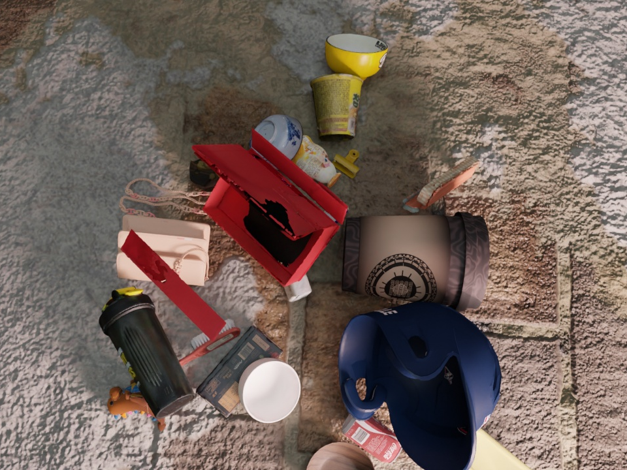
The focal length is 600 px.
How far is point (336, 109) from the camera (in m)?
1.067
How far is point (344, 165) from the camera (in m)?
1.107
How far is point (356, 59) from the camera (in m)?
1.106
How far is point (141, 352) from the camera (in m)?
0.944
